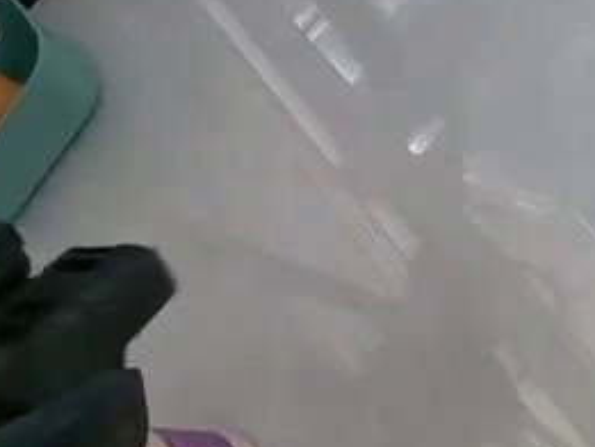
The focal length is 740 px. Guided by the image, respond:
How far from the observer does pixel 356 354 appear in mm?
370

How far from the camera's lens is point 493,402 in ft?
1.06

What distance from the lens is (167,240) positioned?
1.537 feet

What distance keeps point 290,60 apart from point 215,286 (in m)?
0.14

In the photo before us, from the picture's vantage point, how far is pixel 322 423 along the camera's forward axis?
0.37 meters

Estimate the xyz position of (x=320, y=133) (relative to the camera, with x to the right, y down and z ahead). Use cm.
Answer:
(1.4, -5.0, 42.2)

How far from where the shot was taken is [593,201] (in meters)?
0.32

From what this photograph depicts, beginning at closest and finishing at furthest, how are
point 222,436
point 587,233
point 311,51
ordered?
1. point 587,233
2. point 222,436
3. point 311,51

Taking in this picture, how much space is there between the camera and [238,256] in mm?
432

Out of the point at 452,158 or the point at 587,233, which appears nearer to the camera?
the point at 587,233

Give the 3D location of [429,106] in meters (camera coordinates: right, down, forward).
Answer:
(0.070, -0.061, 0.386)

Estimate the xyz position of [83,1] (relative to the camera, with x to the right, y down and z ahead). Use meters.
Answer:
(-0.163, -0.170, 0.592)

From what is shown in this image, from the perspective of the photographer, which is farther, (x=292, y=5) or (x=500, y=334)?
(x=292, y=5)

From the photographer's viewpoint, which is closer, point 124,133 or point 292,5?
point 292,5

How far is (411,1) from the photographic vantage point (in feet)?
1.35

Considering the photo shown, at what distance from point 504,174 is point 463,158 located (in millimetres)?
24

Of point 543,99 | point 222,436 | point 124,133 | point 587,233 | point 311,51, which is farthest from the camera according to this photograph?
point 124,133

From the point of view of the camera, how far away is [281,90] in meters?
0.45

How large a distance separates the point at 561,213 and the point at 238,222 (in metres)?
0.19

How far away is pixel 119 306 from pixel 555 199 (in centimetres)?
21.1

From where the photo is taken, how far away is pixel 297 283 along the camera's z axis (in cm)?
40.2

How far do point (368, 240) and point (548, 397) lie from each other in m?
0.12

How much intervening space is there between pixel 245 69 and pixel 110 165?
121 mm
